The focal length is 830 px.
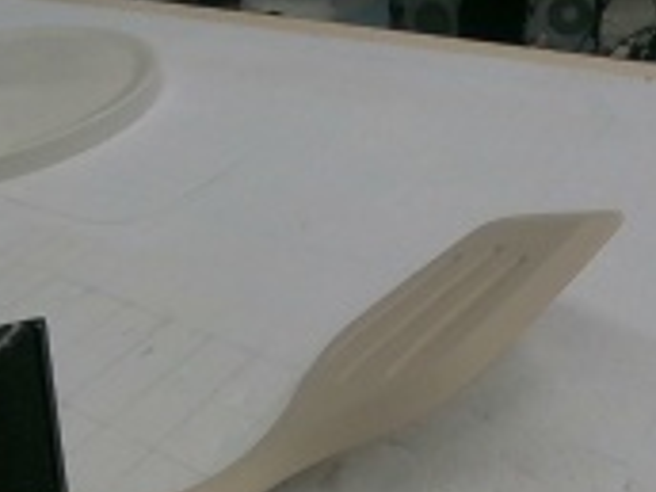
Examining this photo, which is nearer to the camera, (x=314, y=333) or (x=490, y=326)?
(x=490, y=326)

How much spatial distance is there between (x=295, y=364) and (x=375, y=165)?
0.133 meters

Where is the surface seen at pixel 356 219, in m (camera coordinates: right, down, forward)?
(0.011, -0.010, 0.325)

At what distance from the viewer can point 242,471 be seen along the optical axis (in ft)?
0.669

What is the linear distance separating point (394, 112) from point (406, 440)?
0.723ft

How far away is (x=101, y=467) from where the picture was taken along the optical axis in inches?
8.79

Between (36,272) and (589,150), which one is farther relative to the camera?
(589,150)

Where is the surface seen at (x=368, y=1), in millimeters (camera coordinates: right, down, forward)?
(135, -824, 2915)

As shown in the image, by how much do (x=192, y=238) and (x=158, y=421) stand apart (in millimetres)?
103

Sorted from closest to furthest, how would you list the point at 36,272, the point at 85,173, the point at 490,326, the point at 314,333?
the point at 490,326, the point at 314,333, the point at 36,272, the point at 85,173

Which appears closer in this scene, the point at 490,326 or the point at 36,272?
the point at 490,326

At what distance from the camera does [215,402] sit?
24.1 centimetres

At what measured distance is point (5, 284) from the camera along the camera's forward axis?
308mm

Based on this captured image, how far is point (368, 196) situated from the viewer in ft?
1.114

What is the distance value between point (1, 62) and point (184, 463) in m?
0.356

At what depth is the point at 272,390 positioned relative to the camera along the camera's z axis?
0.243 m

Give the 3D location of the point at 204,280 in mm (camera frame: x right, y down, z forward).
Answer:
(-45, 13, 298)

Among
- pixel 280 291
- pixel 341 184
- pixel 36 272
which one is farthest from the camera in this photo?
pixel 341 184

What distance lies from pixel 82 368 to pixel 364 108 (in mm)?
212

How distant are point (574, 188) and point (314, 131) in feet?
0.421

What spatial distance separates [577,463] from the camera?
0.685 feet

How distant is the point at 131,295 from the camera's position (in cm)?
29.4

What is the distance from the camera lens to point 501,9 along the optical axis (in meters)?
1.894
